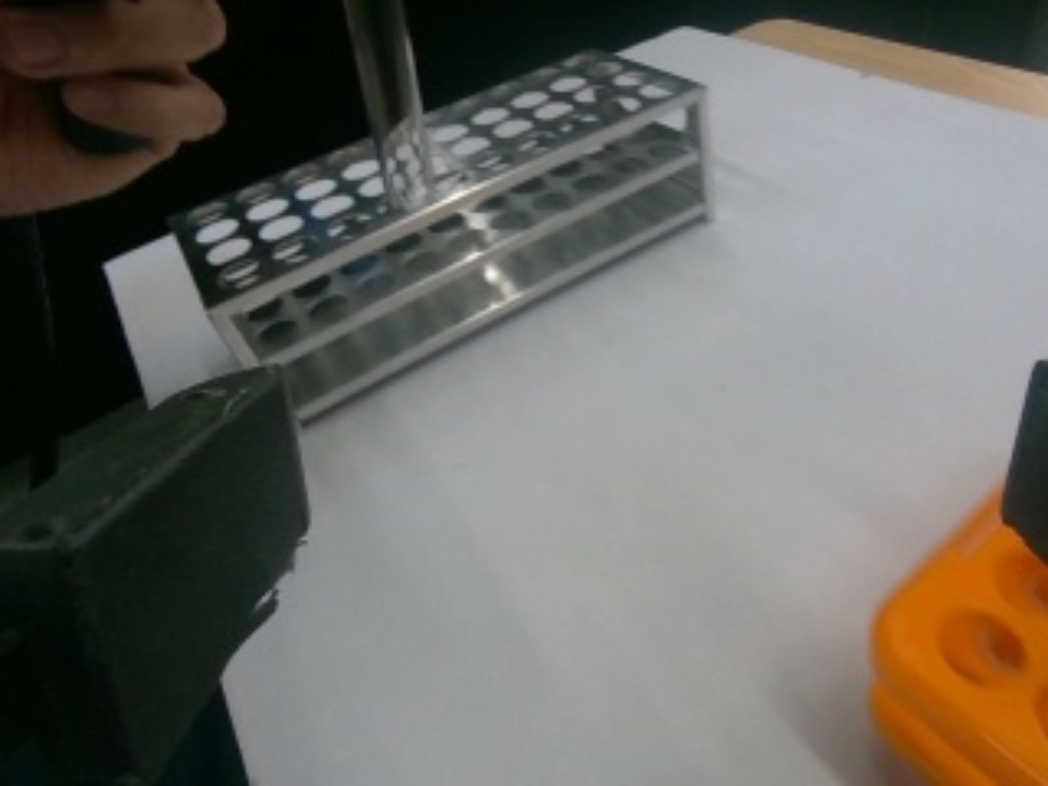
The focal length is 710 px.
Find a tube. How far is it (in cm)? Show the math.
Location: (391, 90)
Edge pixels: (363, 107), (421, 95)
Size in the image = √((421 − 363)² + (107 − 95)²) = 59 px
True size ≈ 2.5 cm
Depth = focal length × true size ÷ size in the image = 710 × 2.5 ÷ 59 = 30.1 cm
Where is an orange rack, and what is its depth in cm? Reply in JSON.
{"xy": [1039, 702], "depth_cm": 14.7}
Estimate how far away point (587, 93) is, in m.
0.358
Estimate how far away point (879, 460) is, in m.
0.257
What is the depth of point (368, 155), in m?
0.344
